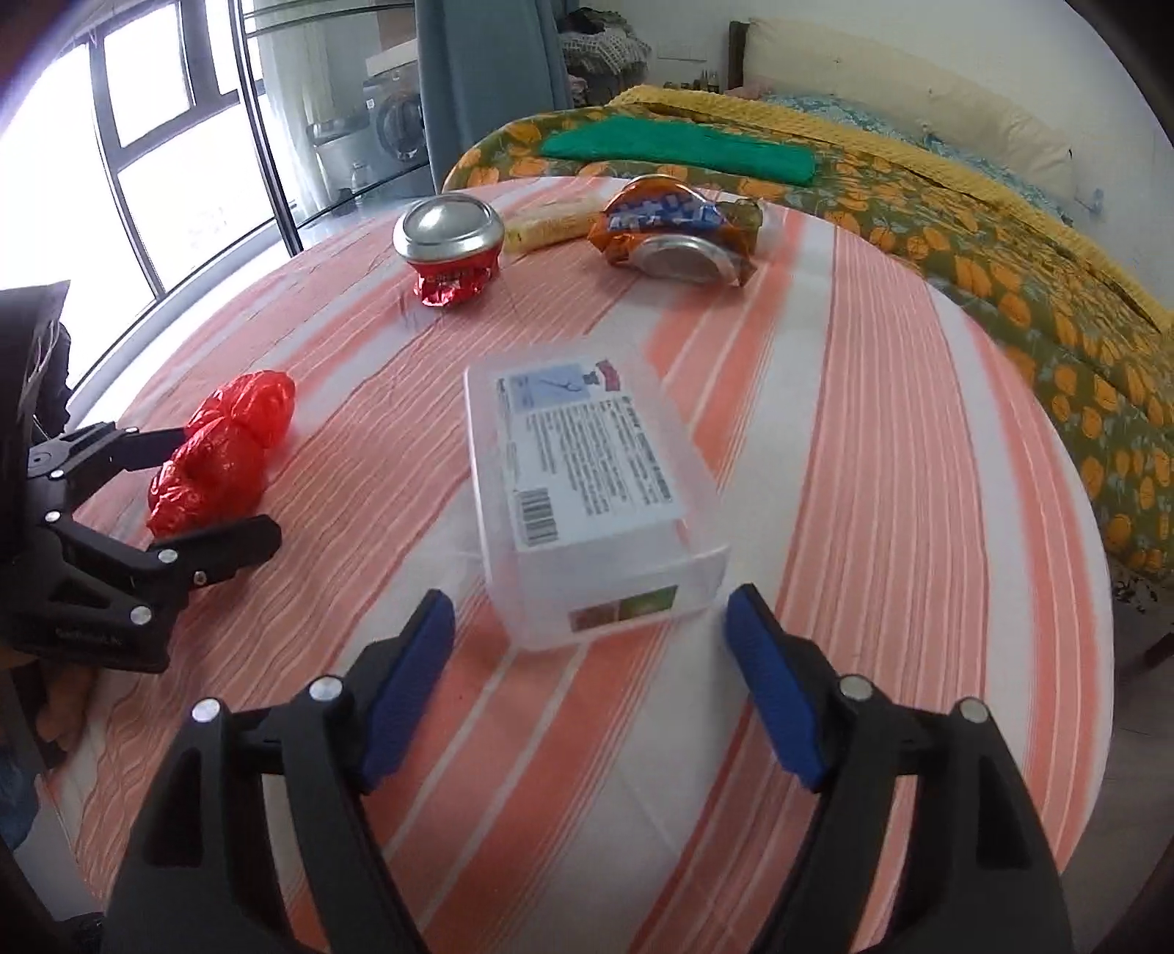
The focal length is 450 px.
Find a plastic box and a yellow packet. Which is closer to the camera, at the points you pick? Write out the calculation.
Plastic box: pixel (580, 478), depth ≈ 10.9 cm
Yellow packet: pixel (547, 221), depth ≈ 25.7 cm
Compare the depths: 10.9 < 25.7
Closer: plastic box
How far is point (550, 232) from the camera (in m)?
0.262
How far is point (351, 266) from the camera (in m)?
0.291
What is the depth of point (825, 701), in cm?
6.8
